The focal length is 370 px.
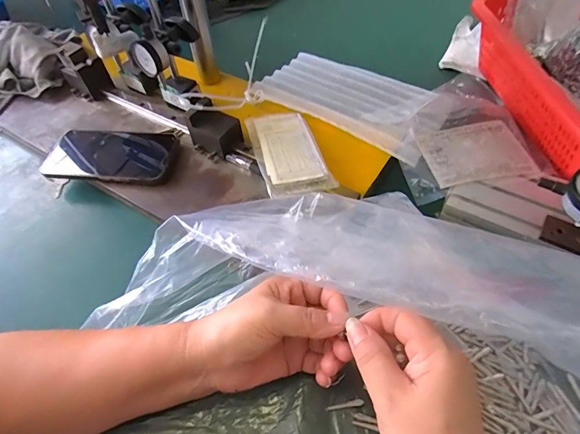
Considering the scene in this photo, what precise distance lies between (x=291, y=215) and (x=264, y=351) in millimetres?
131

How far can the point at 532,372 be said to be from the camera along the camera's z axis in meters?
0.305

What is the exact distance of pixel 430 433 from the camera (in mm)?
202

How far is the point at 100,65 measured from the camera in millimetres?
522

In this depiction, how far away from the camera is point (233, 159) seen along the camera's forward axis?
0.450 m

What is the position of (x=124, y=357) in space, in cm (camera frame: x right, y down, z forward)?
(-12.3, 10.5, 27.7)

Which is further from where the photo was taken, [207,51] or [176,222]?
[207,51]

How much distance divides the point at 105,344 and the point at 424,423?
9.16 inches

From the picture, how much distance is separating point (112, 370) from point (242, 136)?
0.291 metres

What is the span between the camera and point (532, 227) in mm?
360

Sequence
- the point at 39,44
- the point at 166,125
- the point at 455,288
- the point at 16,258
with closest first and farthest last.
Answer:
the point at 455,288 → the point at 16,258 → the point at 166,125 → the point at 39,44

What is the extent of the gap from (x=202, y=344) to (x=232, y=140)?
0.836 feet

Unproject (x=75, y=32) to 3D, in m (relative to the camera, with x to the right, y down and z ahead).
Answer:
(-0.342, -0.293, 0.592)

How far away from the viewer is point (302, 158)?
0.422 meters

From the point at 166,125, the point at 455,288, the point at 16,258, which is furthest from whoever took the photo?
the point at 166,125

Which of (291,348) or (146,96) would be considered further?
(146,96)

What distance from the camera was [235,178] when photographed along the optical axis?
44.2 cm

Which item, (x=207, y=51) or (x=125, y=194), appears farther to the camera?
(x=207, y=51)

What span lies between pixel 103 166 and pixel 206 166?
0.150 meters

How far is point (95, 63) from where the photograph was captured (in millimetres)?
519

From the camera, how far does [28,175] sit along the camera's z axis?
49.7 cm

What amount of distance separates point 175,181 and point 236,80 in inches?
8.10

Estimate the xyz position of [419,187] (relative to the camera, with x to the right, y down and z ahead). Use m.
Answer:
(0.141, -0.032, 0.406)
